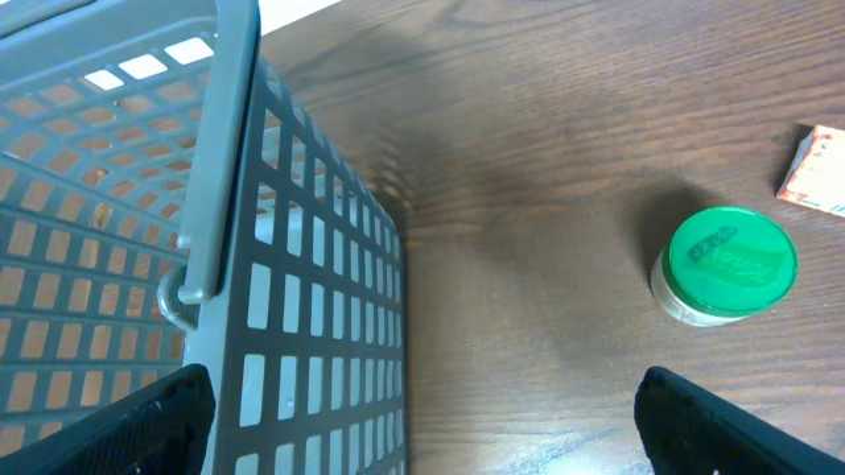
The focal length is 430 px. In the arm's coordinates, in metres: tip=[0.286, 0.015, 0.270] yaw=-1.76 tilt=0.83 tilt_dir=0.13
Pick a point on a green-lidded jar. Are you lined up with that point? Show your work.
Green-lidded jar: at (726, 265)
Where the gripper would land if it went straight down: (534, 383)
Offset right in the picture ≈ 0.123 m
Offset up in the picture ≈ 0.066 m
Picture right, in the arm's axes = (cos(yaw), sin(yaw)) = (cos(-1.76), sin(-1.76)) = (-0.188, -0.982)
Picture up, in the arm's axes = (-sin(yaw), cos(yaw)) = (0.982, -0.188)
Move = offset right × picture right + offset up × picture up = 0.123 × (-0.188, -0.982) + 0.066 × (0.982, -0.188) = (0.042, -0.133) m
Target = tip + move = (0.286, 0.015) + (0.042, -0.133) = (0.328, -0.118) m
Distance to move = √(0.042² + (-0.133)²) = 0.139 m
Lined up (within 0.02 m)? 0.139 ≥ 0.02, so no
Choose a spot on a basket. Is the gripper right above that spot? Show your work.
Basket: at (194, 218)
Where the gripper would land if it went straight down: (534, 383)
Offset right in the picture ≈ -0.074 m
Offset up in the picture ≈ 0.048 m
Picture right, in the arm's axes = (cos(yaw), sin(yaw)) = (cos(-1.76), sin(-1.76)) = (-0.188, -0.982)
Picture up, in the arm's axes = (-sin(yaw), cos(yaw)) = (0.982, -0.188)
Move = offset right × picture right + offset up × picture up = -0.074 × (-0.188, -0.982) + 0.048 × (0.982, -0.188) = (0.061, 0.064) m
Target = tip + move = (0.286, 0.015) + (0.061, 0.064) = (0.347, 0.079) m
Distance to move = √(0.061² + 0.064²) = 0.088 m
Lined up (within 0.02 m)? 0.088 ≥ 0.02, so no
